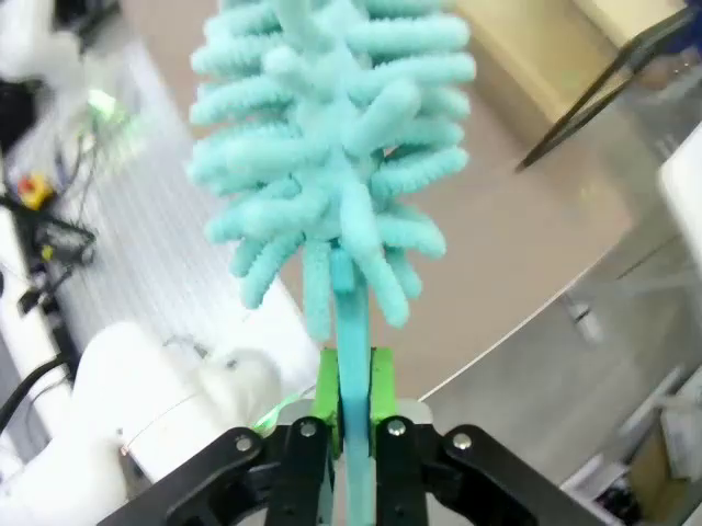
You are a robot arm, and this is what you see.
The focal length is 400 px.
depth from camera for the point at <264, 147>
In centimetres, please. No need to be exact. 9 centimetres
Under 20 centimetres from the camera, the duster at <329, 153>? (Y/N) Y
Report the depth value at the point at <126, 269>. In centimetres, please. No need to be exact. 78 centimetres
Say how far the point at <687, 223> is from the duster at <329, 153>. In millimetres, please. 934 millimetres
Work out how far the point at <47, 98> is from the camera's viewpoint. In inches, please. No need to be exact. 65 inches
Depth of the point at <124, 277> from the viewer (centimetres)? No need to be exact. 78 centimetres
